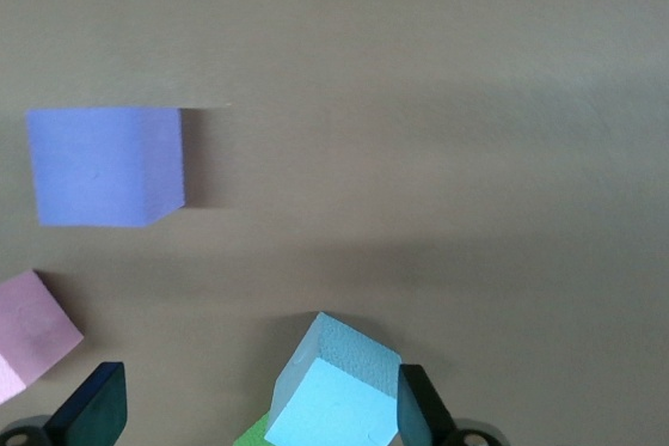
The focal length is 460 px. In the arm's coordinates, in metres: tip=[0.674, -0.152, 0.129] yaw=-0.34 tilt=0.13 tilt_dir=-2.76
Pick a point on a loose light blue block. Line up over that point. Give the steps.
Loose light blue block: at (335, 403)
Where the gripper would land: (294, 276)
Error right in the image ≈ 0.027 m
Error up in the image ≈ -0.052 m
Image right, in the arm's axes = (cos(yaw), sin(yaw)) = (cos(-0.34), sin(-0.34)) = (0.943, -0.333)
Image up, in the arm's axes = (-sin(yaw), cos(yaw)) = (0.333, 0.943)
Move = error right × image right + error up × image up = 0.027 × (0.943, -0.333) + (-0.052) × (0.333, 0.943) = (0.008, -0.058) m
Goal = tip + move = (0.674, -0.152) + (0.008, -0.058) = (0.682, -0.210) m
Length of the move = √(0.008² + (-0.058)²) = 0.059 m
Lined up already (within 0.02 m)? 0.059 ≥ 0.02, so no
